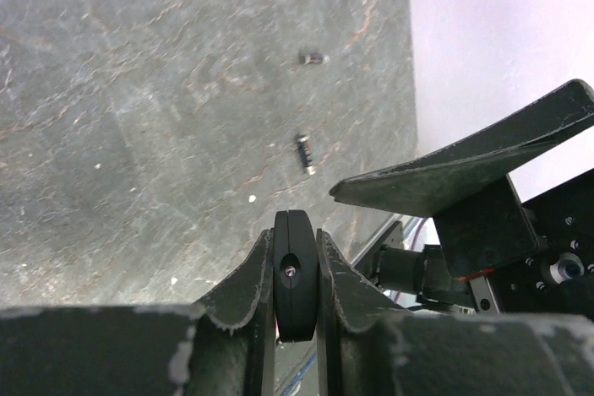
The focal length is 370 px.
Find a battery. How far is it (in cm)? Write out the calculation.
Location: (303, 140)
Edge pixels: (301, 134), (310, 174)
Apparent size = √((310 − 301)² + (174 − 134)²) = 41 px
Actual size ≈ 4.4 cm
Depth = focal length × actual size ÷ apparent size = 370 × 4.4 ÷ 41 = 39.7 cm
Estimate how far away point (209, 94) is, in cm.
27.6
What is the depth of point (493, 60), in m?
0.63
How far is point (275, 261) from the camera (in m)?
0.11
